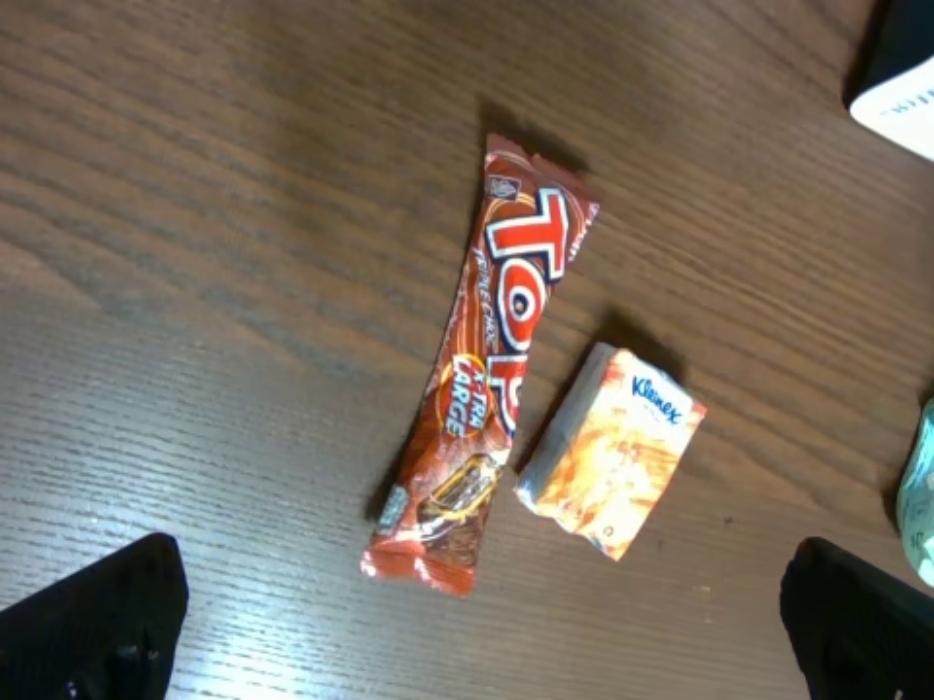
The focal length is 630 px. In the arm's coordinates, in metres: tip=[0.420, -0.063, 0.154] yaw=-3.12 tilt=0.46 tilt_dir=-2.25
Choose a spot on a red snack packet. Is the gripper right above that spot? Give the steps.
Red snack packet: at (538, 212)
Going straight down, the gripper lands at: (349, 393)
Offset right in the image ≈ 0.064 m
Offset up in the image ≈ 0.070 m
Image right, in the arm's axes = (cos(yaw), sin(yaw)) = (cos(-3.12), sin(-3.12)) = (-1.000, -0.022)
Image up, in the arm's axes = (-sin(yaw), cos(yaw)) = (0.022, -1.000)
Move = offset right × image right + offset up × image up = 0.064 × (-1.000, -0.022) + 0.070 × (0.022, -1.000) = (-0.062, -0.071) m
Target = tip + move = (0.420, -0.063) + (-0.062, -0.071) = (0.358, -0.134) m
Length of the move = √((-0.062)² + (-0.071)²) = 0.094 m
Lined up (within 0.02 m)? 0.094 ≥ 0.02, so no
